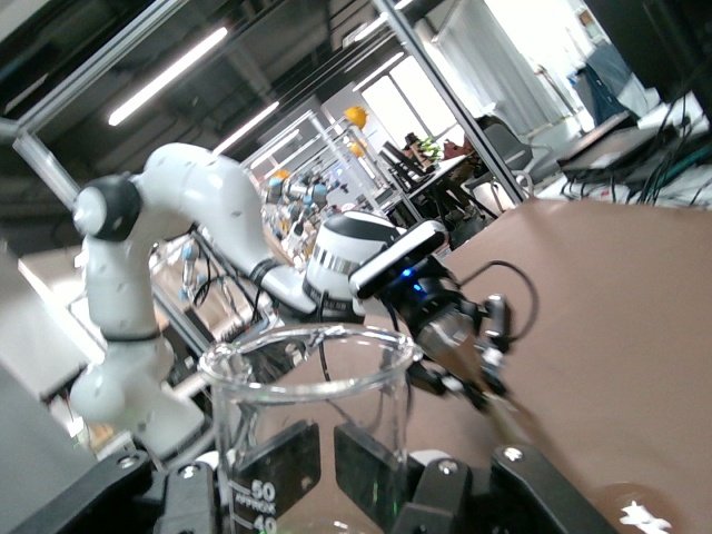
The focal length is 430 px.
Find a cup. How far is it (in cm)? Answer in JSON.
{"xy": [309, 401], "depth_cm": 8.9}
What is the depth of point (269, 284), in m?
0.569
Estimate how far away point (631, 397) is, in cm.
47.7
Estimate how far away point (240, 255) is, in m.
0.603
